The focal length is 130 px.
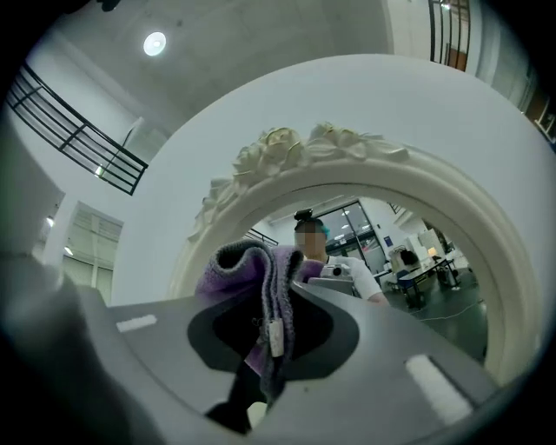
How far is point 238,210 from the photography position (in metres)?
0.178

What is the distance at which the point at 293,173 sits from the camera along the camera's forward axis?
153 millimetres

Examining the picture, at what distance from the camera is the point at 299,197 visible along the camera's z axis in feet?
0.598

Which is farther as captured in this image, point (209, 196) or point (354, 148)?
point (209, 196)

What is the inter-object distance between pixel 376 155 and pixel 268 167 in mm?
124

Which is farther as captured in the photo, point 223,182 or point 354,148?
point 223,182

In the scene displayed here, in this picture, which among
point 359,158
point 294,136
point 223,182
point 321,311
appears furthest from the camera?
point 223,182

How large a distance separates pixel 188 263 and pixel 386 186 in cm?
28.4

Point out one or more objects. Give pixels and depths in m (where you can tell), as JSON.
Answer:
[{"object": "mirror", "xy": [408, 260]}, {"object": "purple cloth", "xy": [261, 281], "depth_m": 0.097}]

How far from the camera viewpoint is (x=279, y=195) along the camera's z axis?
0.575 ft

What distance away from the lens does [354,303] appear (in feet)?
0.212

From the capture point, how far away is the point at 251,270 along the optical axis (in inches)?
3.76

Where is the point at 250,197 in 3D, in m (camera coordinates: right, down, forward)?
(-0.036, -0.028, 0.173)

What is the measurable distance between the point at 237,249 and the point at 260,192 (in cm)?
9.4

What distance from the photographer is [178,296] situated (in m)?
0.158

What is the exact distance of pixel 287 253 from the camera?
101 millimetres

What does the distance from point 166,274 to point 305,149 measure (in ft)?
1.033

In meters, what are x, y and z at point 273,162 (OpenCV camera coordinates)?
(-0.006, -0.071, 0.156)
